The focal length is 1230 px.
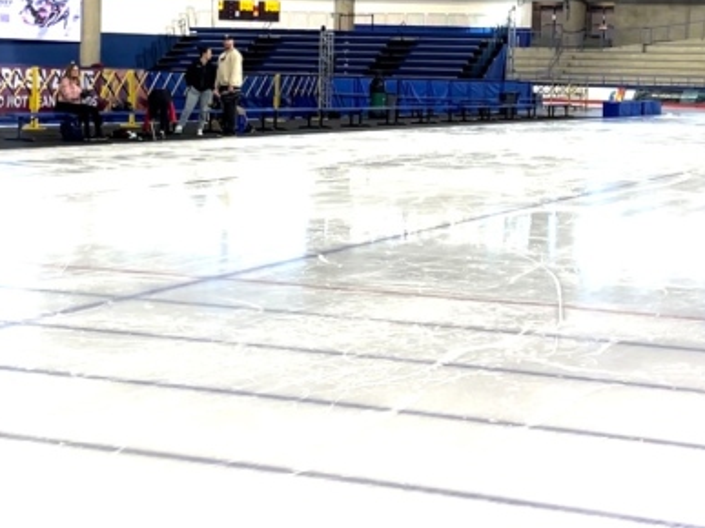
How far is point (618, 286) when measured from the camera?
18.9ft

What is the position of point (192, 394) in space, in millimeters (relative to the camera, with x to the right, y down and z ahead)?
(-477, 384, 3705)

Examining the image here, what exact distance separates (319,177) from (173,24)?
100 ft

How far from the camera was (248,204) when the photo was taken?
8978mm

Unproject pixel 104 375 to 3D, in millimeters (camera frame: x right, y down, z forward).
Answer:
(-779, 349, 3915)

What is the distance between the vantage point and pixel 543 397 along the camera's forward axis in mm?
3747

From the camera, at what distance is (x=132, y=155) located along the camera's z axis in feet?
45.5

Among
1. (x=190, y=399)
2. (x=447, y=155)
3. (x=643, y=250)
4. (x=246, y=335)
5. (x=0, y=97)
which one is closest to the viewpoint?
(x=190, y=399)

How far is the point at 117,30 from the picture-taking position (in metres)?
39.8

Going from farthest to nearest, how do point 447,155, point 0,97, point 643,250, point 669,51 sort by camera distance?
point 669,51 → point 0,97 → point 447,155 → point 643,250

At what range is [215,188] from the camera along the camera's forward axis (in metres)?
10.2

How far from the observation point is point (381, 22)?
142 ft

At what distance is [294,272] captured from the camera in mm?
6022

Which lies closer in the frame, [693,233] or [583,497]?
[583,497]

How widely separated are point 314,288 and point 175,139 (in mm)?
11942

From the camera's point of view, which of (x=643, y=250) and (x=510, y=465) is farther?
(x=643, y=250)

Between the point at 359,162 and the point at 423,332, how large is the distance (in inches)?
356

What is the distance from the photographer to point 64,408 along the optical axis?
3.52 m

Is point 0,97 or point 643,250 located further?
point 0,97

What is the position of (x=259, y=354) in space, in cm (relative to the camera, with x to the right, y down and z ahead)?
(-32, 31, 425)

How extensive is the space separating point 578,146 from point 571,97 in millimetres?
18604

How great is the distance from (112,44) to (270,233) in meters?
33.7

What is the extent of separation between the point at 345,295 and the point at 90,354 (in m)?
1.47
